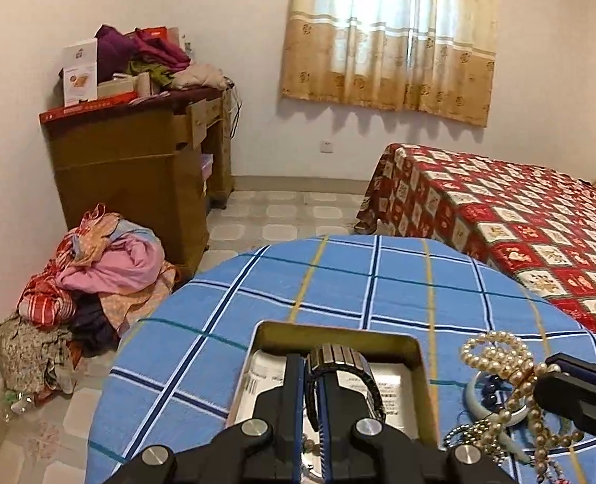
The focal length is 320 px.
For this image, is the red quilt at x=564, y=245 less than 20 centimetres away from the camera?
no
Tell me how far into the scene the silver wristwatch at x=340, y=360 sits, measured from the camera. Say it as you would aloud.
eleven centimetres
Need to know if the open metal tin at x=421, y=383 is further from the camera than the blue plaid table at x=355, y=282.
no
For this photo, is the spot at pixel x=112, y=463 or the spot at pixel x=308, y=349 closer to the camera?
the spot at pixel x=112, y=463
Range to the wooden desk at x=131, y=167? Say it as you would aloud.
one hundred six centimetres
